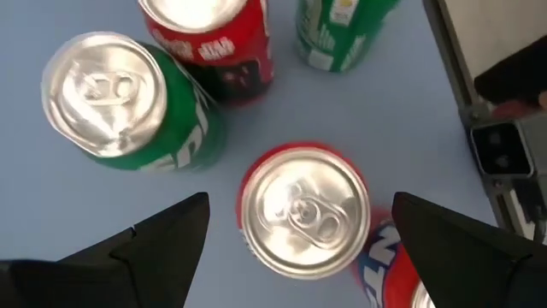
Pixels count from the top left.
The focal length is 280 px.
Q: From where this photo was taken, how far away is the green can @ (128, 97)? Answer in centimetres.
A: 11.6 centimetres.
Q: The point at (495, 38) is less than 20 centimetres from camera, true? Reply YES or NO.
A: NO.
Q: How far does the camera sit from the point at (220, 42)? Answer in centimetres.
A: 13.2 centimetres.
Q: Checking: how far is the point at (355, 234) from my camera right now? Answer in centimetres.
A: 11.6 centimetres.
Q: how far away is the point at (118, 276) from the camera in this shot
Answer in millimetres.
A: 55 millimetres.
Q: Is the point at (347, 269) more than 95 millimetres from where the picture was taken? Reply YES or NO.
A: YES.
